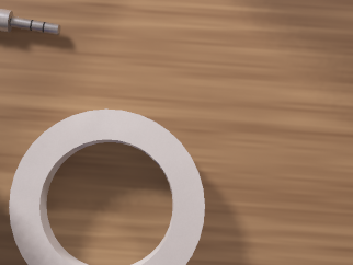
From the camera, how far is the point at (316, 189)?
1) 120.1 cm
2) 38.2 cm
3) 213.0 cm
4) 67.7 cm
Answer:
2) 38.2 cm
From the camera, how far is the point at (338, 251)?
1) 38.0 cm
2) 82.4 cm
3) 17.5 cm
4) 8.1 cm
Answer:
1) 38.0 cm
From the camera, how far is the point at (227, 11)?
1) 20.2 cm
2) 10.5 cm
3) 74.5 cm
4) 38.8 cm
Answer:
4) 38.8 cm
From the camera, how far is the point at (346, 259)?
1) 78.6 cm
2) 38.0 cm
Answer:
2) 38.0 cm
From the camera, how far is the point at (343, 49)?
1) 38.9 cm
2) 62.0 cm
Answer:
1) 38.9 cm
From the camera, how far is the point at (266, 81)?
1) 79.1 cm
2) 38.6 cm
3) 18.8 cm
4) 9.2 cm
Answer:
2) 38.6 cm
